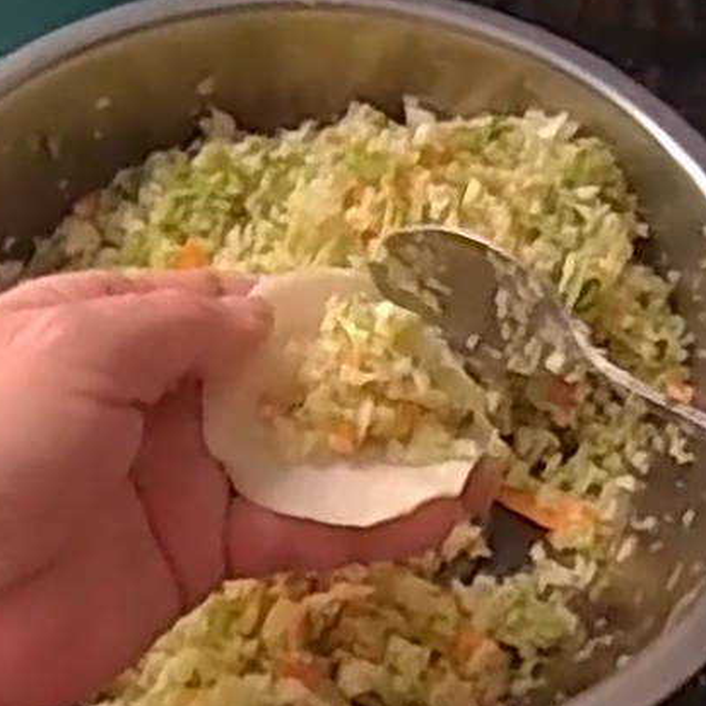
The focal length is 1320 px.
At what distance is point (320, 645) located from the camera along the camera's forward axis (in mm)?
348

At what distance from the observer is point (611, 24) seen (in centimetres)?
53.2

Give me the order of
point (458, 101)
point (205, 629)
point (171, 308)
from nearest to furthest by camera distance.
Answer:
point (171, 308), point (205, 629), point (458, 101)

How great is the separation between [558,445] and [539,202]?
0.08 metres

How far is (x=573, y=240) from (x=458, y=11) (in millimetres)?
85

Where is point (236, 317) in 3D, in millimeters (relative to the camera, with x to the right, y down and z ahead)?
(-26, -8, 292)

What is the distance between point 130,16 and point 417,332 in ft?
0.54

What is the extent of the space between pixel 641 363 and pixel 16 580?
20.5cm

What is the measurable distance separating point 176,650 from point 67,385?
117 millimetres

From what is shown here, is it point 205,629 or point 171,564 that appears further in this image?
point 205,629

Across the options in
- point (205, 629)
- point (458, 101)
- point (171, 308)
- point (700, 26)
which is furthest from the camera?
point (700, 26)

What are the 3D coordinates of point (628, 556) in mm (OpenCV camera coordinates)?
(77, 57, 383)

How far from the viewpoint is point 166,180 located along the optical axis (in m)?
0.41

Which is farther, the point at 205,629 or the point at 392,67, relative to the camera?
the point at 392,67

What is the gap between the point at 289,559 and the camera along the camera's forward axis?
293mm

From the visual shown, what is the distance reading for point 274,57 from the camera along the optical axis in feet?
1.55

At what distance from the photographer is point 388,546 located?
0.29 m

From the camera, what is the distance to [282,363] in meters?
0.31

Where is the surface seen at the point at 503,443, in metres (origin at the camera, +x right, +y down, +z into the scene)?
(0.045, 0.027, 0.410)

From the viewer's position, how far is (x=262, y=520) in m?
0.29

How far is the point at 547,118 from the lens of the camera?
1.348ft

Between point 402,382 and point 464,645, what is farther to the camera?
point 464,645

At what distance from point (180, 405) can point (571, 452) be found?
0.16 m
